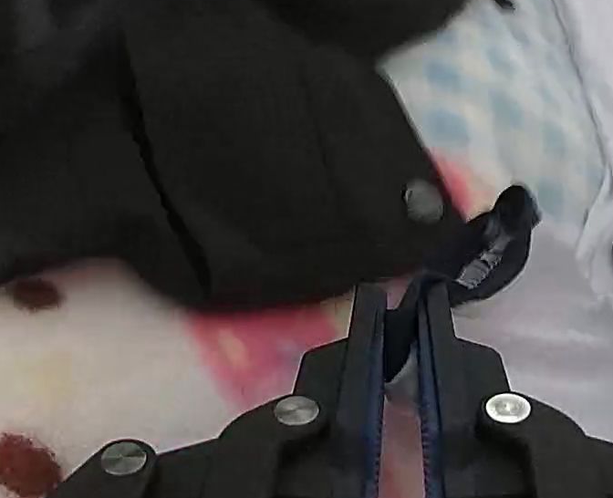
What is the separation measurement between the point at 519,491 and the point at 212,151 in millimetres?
97

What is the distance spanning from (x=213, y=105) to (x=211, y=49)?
0.02m

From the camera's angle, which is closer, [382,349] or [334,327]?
[382,349]

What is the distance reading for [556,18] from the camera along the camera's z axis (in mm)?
314

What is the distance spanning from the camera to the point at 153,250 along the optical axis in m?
0.11

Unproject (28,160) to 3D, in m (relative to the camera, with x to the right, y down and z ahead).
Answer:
(-0.063, -0.017, 0.115)

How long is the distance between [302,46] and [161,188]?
7.3cm

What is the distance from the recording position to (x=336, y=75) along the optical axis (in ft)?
0.55

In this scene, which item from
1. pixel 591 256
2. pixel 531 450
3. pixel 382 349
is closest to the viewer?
pixel 531 450

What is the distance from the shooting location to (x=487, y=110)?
0.22 m

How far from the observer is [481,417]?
0.265 feet

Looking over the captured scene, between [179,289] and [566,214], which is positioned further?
[566,214]

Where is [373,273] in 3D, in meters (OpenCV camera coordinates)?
(0.017, 0.006, 0.140)

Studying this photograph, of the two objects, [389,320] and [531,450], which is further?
[389,320]

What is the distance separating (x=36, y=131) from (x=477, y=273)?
120 millimetres

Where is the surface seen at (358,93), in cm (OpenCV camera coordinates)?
(1.5, -4.8, 16.8)

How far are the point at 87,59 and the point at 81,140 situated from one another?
2.8 centimetres

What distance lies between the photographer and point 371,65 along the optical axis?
184 millimetres

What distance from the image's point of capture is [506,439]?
0.08 m

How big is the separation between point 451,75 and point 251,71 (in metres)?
0.11

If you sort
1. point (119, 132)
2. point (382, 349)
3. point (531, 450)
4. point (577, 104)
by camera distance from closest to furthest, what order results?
point (531, 450) → point (382, 349) → point (119, 132) → point (577, 104)

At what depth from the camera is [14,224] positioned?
0.336 ft

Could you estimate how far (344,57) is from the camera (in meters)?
0.18
